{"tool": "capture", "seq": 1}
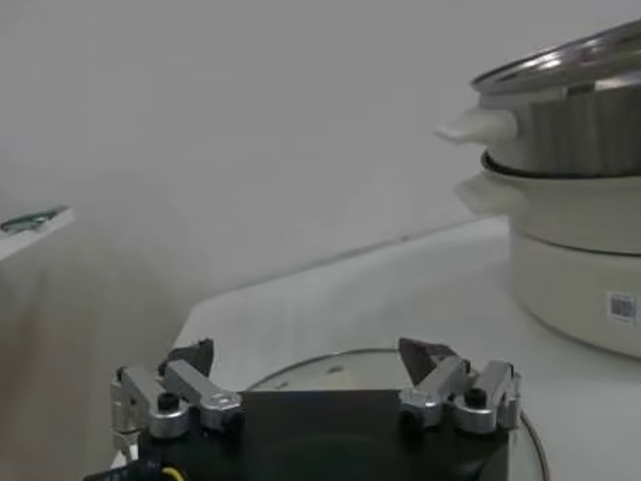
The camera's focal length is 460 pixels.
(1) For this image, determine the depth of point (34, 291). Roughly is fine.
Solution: 76 cm.
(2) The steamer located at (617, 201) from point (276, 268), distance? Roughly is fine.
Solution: 51 cm.
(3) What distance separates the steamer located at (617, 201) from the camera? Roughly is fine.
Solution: 31 cm.
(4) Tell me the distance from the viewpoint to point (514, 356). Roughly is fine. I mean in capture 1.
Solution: 40 cm.
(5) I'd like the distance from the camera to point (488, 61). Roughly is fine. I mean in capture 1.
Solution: 66 cm.
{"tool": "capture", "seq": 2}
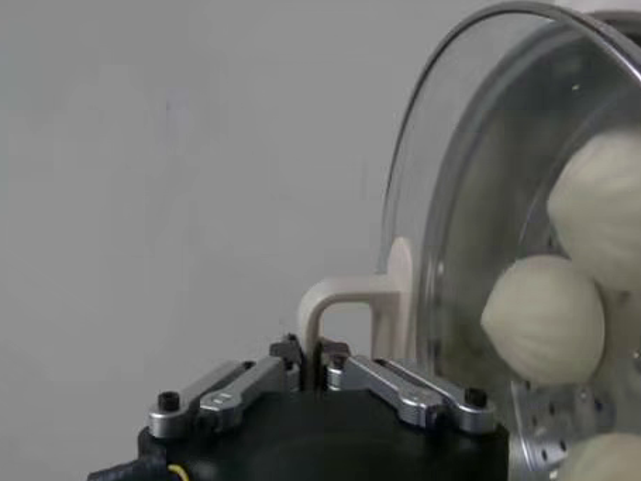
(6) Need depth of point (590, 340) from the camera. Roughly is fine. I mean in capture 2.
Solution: 26 cm.
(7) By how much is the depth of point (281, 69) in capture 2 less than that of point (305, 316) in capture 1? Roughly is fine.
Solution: 9 cm.
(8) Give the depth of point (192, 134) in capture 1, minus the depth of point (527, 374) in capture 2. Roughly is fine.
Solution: 39 cm.
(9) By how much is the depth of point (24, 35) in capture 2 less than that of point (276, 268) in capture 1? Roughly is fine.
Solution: 28 cm.
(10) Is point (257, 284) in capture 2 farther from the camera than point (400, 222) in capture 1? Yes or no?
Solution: No.
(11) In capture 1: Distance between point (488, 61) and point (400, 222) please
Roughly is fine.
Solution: 26 cm.
